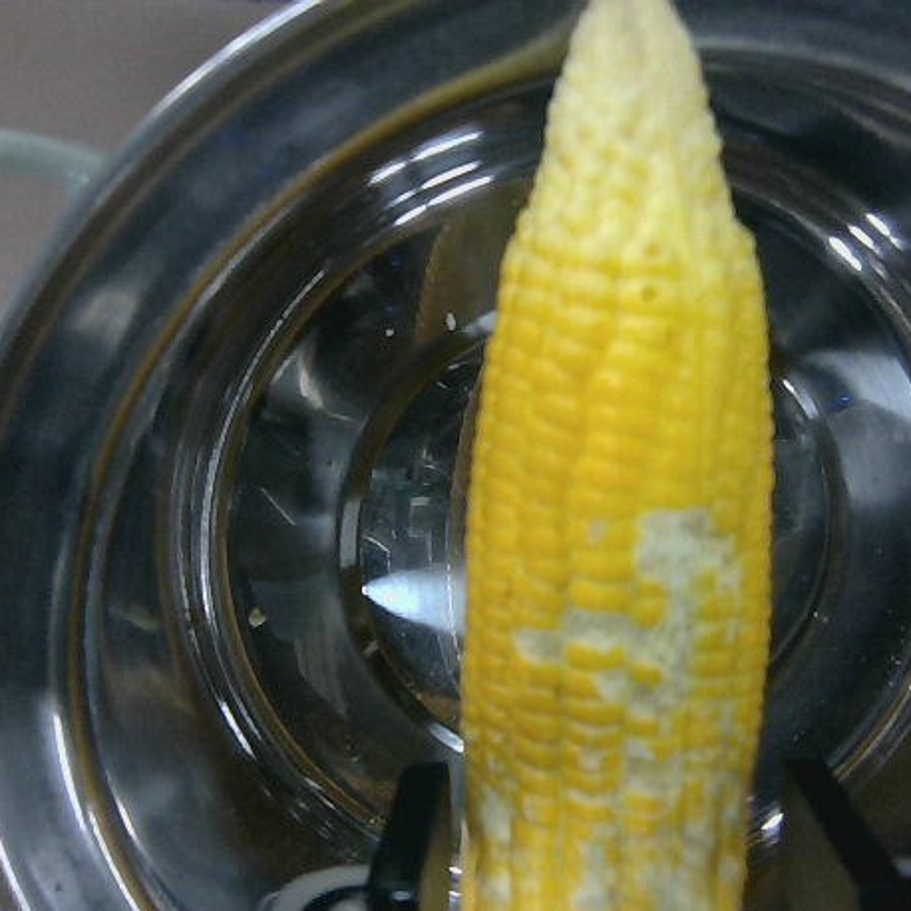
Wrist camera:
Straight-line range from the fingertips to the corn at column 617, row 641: 4.2 centimetres.
